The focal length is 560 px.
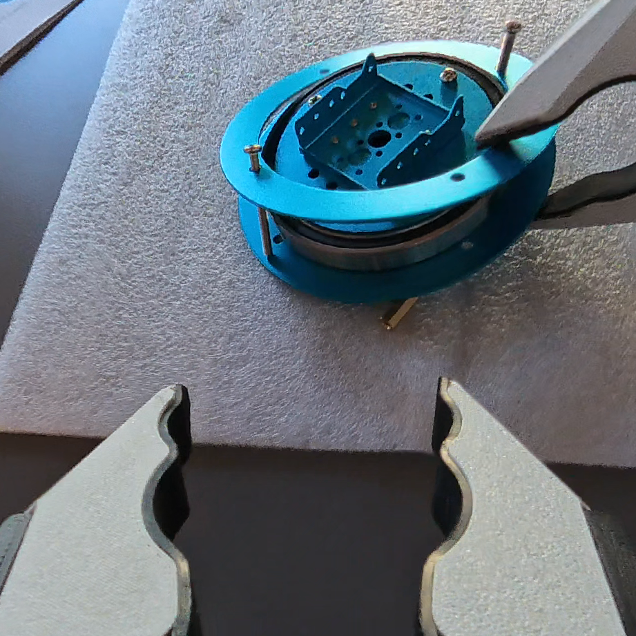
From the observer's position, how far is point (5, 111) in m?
0.305

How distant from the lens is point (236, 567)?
16.1cm

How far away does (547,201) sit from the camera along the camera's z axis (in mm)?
202

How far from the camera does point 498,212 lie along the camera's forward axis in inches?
7.95

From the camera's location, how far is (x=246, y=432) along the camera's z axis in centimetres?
18.5

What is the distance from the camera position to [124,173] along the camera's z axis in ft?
0.866

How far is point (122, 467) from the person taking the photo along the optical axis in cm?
9.8

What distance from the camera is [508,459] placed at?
100 millimetres

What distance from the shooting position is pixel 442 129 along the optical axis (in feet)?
0.676

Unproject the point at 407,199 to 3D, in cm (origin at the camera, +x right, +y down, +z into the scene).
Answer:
(2.8, -3.3, 18.4)
